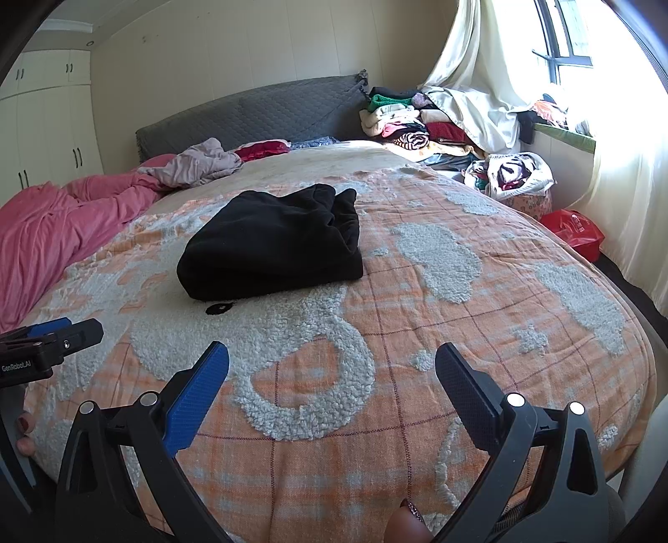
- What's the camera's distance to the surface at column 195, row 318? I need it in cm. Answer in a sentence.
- The distance from the camera to the surface at column 195, row 318 comes out to 22.6 centimeters.
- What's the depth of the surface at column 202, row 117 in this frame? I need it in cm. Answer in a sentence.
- In this image, the depth of the surface at column 202, row 117 is roughly 172.2 centimeters.
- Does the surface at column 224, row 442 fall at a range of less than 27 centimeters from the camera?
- Yes.
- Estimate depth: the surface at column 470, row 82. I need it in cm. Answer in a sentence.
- The distance from the camera to the surface at column 470, row 82 comes out to 136.1 centimeters.
